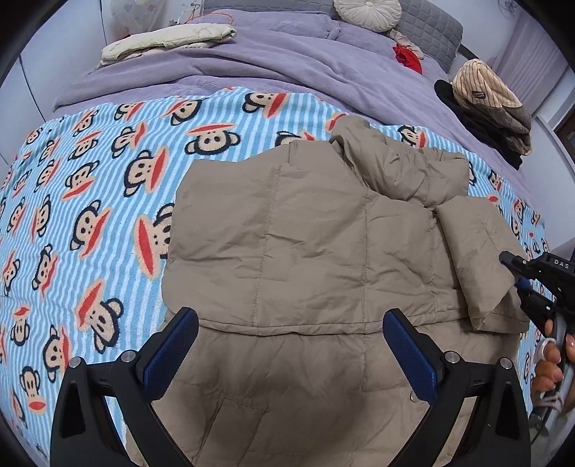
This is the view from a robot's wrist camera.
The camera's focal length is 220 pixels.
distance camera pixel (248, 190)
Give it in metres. 0.205 metres
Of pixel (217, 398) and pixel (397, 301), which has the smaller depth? pixel (217, 398)
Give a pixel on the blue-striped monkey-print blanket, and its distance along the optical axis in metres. (108, 200), 0.220 metres
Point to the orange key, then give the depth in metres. No orange key in view, so I can't say.
